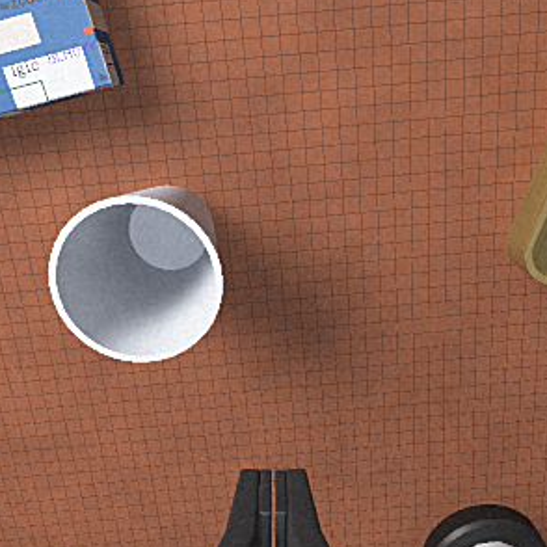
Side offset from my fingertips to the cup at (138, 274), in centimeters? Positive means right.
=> -7.9
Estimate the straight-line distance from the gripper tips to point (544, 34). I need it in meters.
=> 0.332
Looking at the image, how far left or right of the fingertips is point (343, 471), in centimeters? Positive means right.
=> 5.0
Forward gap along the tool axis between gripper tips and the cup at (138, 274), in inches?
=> 9.5
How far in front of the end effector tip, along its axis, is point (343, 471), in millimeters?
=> 270
